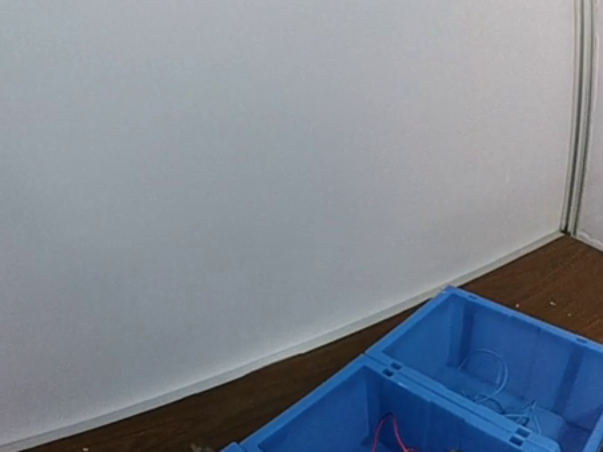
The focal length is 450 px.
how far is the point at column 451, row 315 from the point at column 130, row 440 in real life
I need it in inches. 16.5
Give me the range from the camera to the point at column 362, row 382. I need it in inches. 16.2
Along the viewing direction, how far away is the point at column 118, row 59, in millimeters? 414
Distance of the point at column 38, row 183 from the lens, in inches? 16.5
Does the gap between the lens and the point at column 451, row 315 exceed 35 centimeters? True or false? True.
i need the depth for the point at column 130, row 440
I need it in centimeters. 47.9
